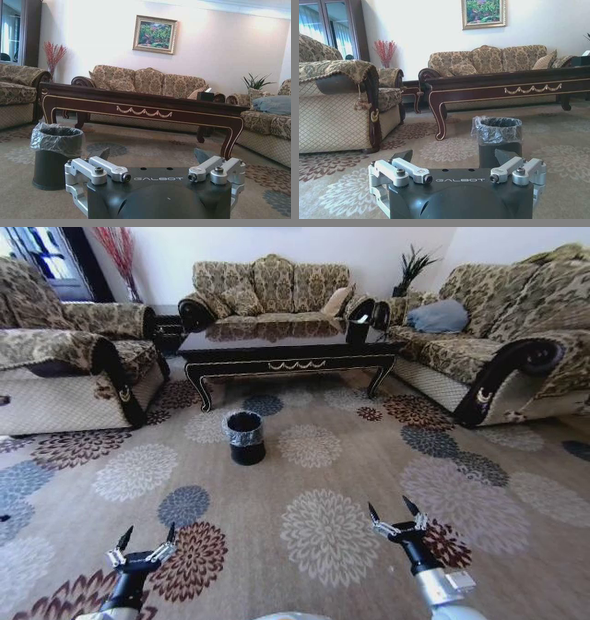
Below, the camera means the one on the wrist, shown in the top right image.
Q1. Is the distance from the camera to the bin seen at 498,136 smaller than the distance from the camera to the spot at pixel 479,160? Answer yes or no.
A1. Yes

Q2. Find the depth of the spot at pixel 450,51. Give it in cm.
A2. Approximately 313.3 cm

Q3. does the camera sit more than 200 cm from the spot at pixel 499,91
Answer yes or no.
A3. No

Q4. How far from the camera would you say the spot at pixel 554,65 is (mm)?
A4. Approximately 2520 mm

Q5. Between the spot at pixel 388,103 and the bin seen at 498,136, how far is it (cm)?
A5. Approximately 103.7 cm

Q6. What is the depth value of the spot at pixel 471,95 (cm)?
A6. Approximately 143.4 cm

